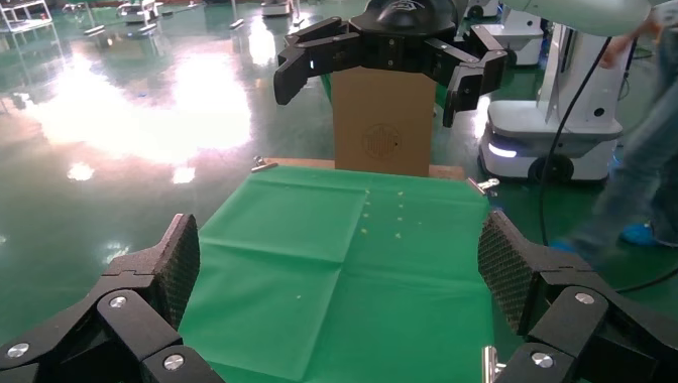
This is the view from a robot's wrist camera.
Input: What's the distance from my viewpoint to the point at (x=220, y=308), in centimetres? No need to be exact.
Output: Approximately 69 centimetres
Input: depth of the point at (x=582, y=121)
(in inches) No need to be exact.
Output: Approximately 84 inches
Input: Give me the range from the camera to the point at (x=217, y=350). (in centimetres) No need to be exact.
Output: Approximately 62 centimetres
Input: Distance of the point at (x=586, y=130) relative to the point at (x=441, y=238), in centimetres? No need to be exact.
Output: Approximately 160 centimetres
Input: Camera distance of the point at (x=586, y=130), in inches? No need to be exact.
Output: Approximately 84 inches
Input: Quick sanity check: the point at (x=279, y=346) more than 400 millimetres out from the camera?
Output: Yes
